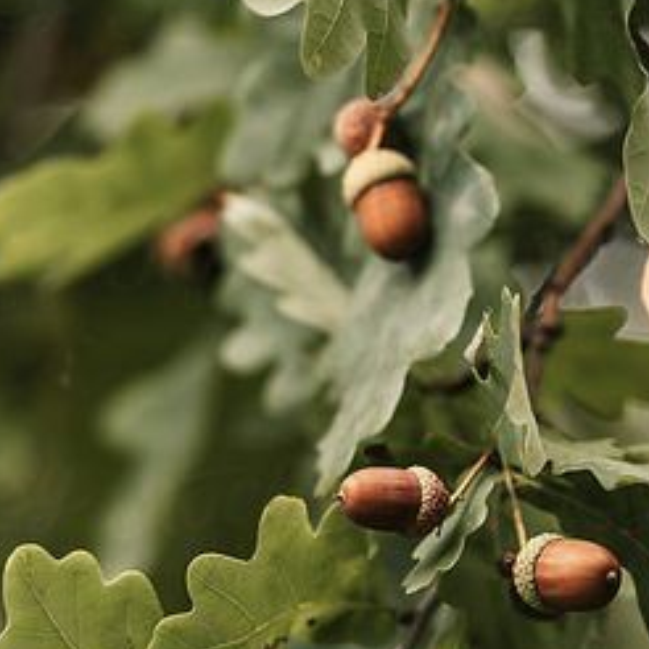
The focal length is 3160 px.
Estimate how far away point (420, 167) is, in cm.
63.1
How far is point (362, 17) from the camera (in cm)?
56.9
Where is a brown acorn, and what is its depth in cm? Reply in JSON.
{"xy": [389, 201], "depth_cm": 61.5}
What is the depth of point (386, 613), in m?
0.599
